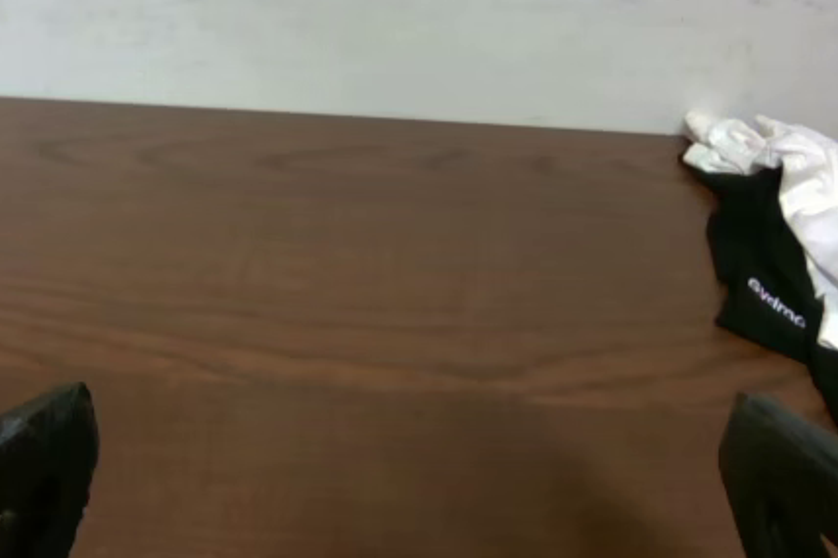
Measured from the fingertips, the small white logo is 35 cm away.
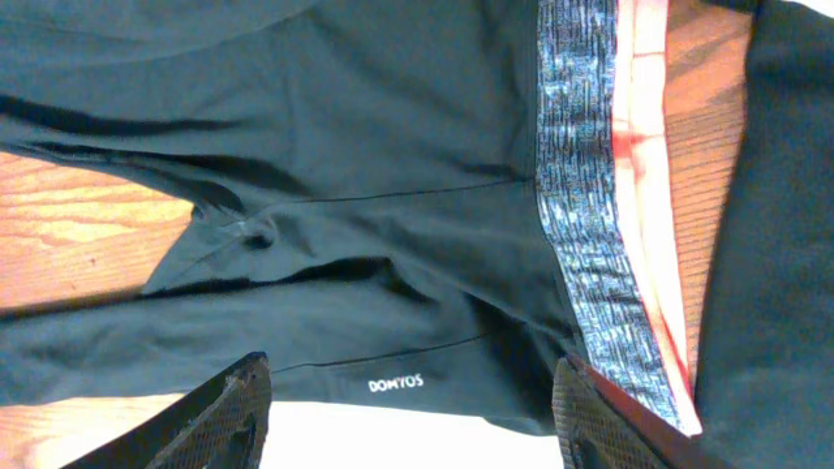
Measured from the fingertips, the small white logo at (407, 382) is 19 cm away.
